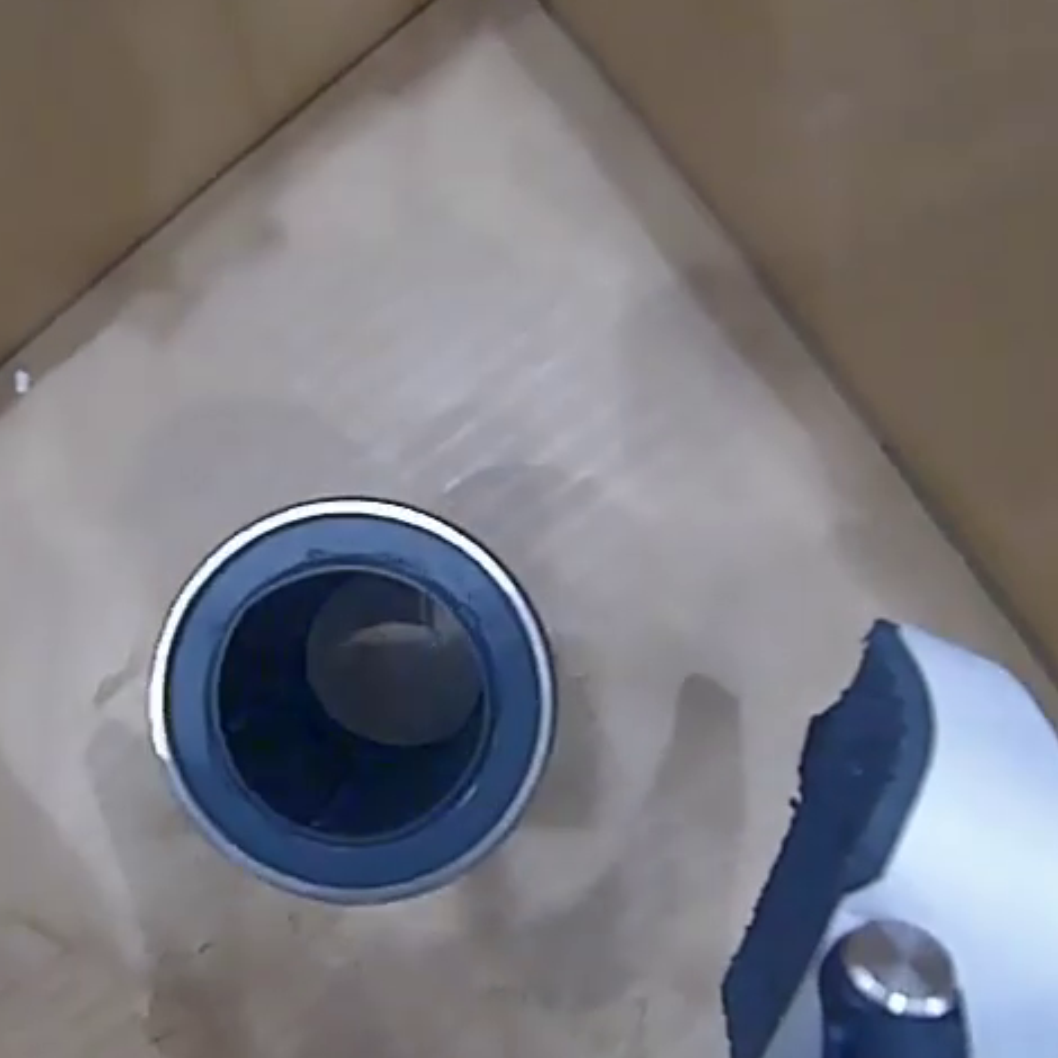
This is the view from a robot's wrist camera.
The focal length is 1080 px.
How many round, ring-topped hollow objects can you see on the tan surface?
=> Just one.
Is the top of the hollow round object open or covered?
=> Open
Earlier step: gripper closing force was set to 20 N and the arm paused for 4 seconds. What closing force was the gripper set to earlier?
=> The gripper's closing force was set to 20 N.
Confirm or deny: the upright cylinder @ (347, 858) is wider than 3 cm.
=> yes
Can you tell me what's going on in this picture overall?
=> The camera looks down at a worn, smudged tan surface with darker brown areas beyond its two edges. A hollow round object with a blue-grey rim and a shiny outer edge is standing on it. At the lower right there is a pale, curved piece with a ragged dark edge, next to a dark post with a shiny metal cap.
